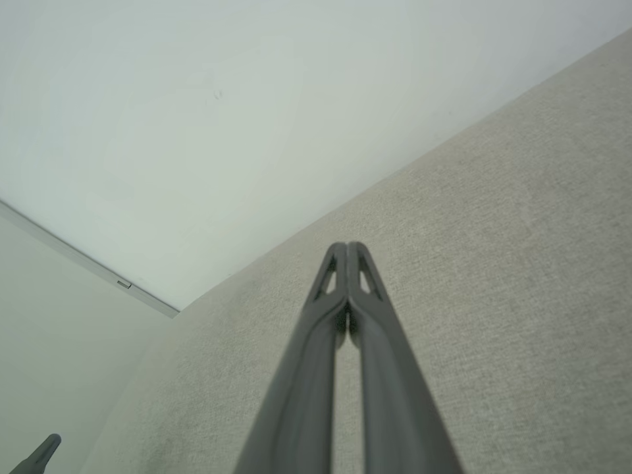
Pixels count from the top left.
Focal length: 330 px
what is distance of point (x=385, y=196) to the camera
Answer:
It's 42.5 centimetres away.
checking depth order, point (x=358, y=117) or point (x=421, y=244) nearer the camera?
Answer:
That would be point (x=421, y=244).
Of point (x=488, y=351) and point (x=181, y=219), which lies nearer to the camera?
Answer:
Point (x=488, y=351), I think.
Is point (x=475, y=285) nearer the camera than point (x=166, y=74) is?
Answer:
Yes
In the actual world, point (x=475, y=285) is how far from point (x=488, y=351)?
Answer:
It comes to 5.1 centimetres.
